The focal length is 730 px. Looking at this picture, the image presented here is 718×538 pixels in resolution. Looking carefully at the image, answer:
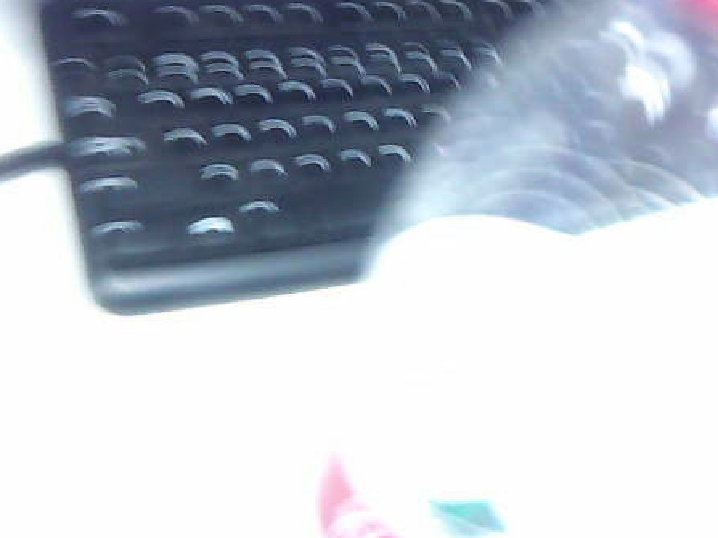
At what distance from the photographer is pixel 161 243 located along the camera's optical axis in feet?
0.907

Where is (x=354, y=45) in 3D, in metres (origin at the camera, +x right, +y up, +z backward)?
(-0.002, 0.106, -0.351)

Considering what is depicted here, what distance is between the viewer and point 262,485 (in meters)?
0.248

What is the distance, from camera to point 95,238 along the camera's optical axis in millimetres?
272

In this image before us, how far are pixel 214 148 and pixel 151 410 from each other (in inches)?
4.24

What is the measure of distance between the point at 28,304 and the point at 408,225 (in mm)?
146

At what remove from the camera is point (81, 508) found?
9.20 inches

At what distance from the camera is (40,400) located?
0.253m

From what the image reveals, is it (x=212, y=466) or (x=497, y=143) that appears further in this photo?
(x=497, y=143)

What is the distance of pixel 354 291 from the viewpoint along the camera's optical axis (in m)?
0.305

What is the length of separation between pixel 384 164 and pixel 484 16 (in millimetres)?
123

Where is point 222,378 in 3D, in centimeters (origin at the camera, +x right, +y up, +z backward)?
(-4.9, -4.0, -26.9)

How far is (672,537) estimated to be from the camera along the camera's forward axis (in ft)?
0.861

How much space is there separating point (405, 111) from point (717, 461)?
0.203 m

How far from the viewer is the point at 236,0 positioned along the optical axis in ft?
1.137
